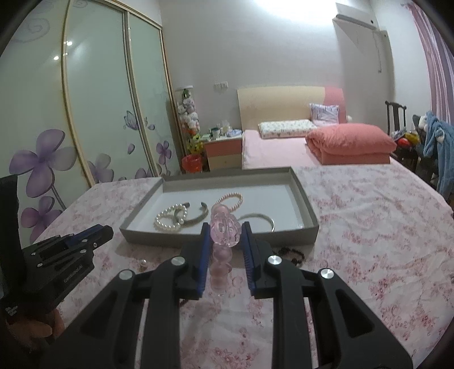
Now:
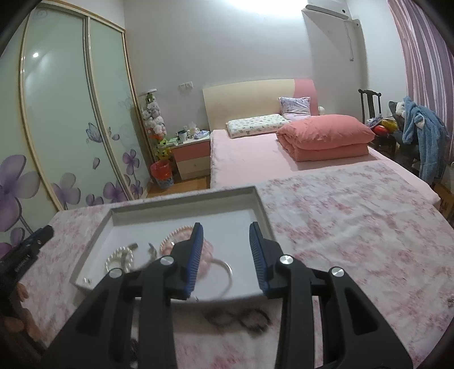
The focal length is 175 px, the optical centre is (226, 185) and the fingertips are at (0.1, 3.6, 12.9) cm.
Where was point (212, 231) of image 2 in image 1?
[254, 197]
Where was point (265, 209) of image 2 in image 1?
[300, 183]
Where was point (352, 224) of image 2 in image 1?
[366, 201]
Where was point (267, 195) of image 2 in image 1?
[299, 176]
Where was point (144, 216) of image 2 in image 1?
[193, 185]
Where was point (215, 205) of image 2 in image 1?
[256, 180]
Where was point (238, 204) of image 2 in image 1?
[276, 180]
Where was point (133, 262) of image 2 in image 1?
[185, 216]
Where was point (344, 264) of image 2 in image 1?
[359, 226]
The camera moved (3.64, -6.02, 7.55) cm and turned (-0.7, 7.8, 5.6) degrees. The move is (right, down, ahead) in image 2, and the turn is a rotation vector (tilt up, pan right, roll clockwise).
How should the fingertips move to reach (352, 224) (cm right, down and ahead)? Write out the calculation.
Match in image 1: (366, 201)
Lens distortion: too large to triangulate
Depth ~ 22.9 cm
Right of the camera ~ 20.9 cm
Down from the camera ~ 6.4 cm
From the fingertips = (right, down, depth) - fingertips = (20.9, 6.4, 22.9) - (0.1, 3.6, 12.9) = (20.8, 2.8, 10.0) cm
Is that point where the fingertips would close? no
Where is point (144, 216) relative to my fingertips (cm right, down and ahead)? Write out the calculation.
Match in image 1: (193, 185)
Lens distortion: too large to triangulate
Depth ~ 33.1 cm
Right of the camera ~ -16.9 cm
Down from the camera ~ 6.5 cm
From the fingertips = (right, down, depth) - fingertips = (-16.9, 6.5, 33.1) - (0.1, 3.6, 12.9) = (-17.0, 2.9, 20.2) cm
Is that point where the fingertips would close? no
